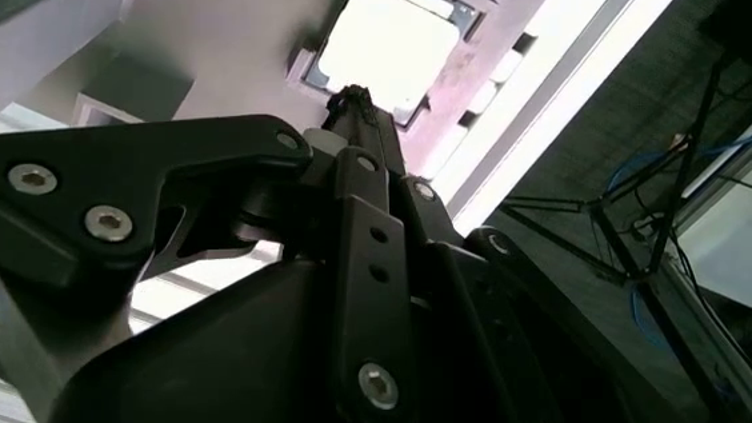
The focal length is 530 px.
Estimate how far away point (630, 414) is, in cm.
8.4
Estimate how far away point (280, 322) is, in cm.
7.7
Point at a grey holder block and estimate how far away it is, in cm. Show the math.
Location: (131, 91)
Opposite edges: (84, 90), (188, 90)
Size in pixels = 188 - 84 = 104 px
True size ≈ 4.2 cm
Depth = focal length · true size / size in pixels = 530 · 4.2 / 104 = 21.4 cm
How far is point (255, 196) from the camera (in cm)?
11.0
